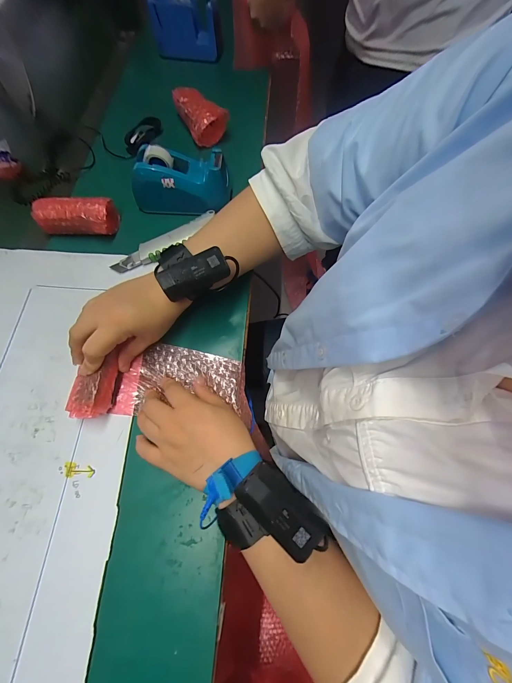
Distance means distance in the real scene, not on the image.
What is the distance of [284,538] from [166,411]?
6.05 inches

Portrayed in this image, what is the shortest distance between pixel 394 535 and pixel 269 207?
29.7 centimetres

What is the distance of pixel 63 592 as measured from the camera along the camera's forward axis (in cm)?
25.7

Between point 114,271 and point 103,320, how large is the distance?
142mm

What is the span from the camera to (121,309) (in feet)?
0.90

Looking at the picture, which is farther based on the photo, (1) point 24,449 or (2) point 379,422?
(1) point 24,449

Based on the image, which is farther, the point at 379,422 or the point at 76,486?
the point at 76,486

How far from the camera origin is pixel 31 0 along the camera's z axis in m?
0.67

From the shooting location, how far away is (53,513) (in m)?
0.28

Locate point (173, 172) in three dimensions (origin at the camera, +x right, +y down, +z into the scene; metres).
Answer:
(-0.114, -0.233, 0.376)

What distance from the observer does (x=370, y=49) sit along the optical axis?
1.748 feet

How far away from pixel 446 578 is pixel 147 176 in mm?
480

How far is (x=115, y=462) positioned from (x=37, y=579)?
11.6 centimetres

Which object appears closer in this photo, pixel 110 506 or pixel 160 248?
pixel 110 506

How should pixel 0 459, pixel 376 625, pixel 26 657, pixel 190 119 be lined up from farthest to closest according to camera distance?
pixel 190 119 → pixel 0 459 → pixel 26 657 → pixel 376 625

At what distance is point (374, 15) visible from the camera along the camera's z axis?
49.9cm

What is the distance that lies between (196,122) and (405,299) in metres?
0.48

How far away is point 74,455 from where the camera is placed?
0.30m

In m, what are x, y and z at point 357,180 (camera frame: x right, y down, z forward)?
(0.088, -0.140, 0.237)

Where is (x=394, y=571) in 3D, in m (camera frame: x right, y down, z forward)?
(0.073, 0.122, 0.144)

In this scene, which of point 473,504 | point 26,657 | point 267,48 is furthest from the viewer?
point 267,48

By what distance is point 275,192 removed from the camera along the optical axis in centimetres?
28.9

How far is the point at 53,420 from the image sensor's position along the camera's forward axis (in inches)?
12.32
